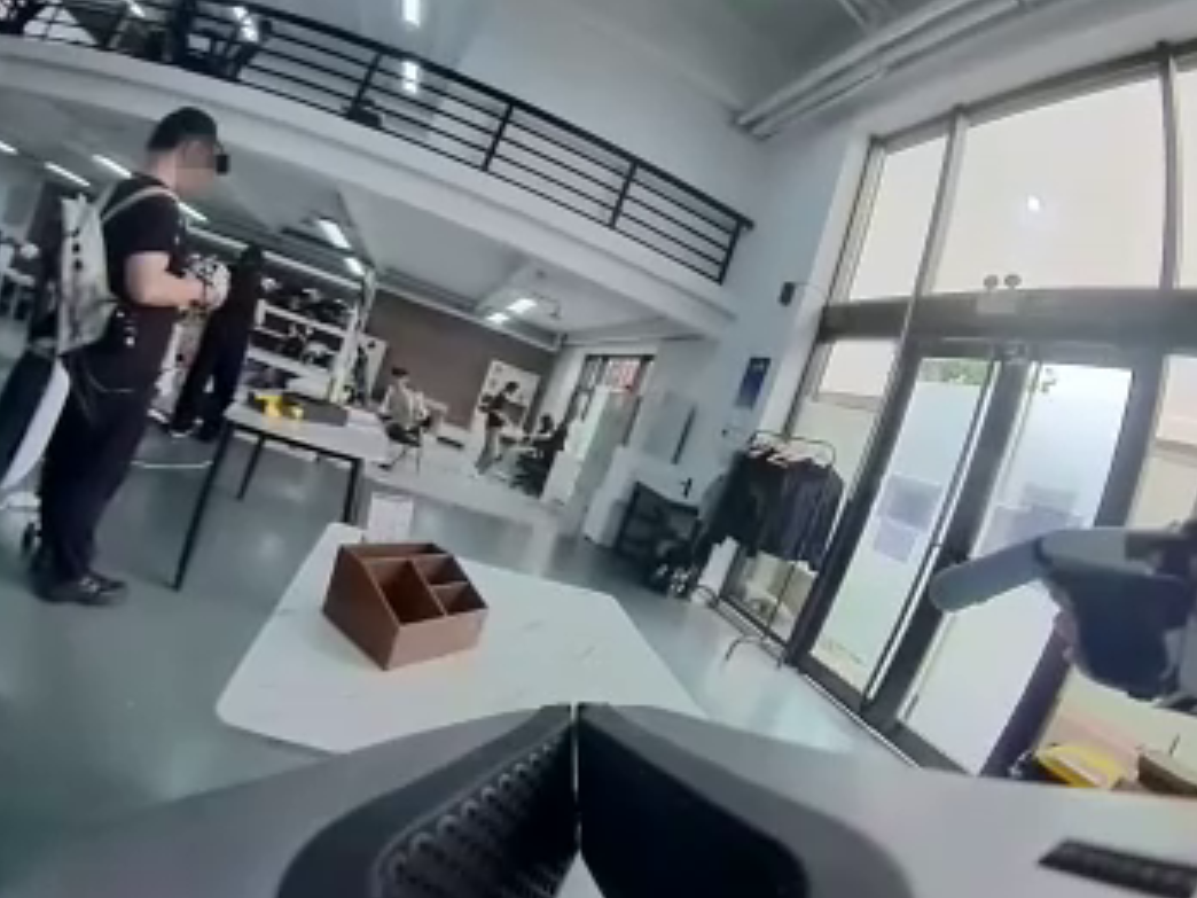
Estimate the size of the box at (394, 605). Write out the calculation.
Actual size: about 24.8 cm
Opposite edges: (325, 605), (483, 605)
Size in the image = 483 - 325 = 158 px
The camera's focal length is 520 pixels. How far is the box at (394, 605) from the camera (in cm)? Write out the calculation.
Depth = focal length * actual size / size in the image = 520 * 24.8 / 158 = 81.6 cm
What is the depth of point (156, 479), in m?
2.657
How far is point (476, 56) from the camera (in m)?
4.186
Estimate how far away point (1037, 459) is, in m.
2.250
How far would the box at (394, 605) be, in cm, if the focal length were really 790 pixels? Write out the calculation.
Depth = focal length * actual size / size in the image = 790 * 24.8 / 158 = 124.0 cm
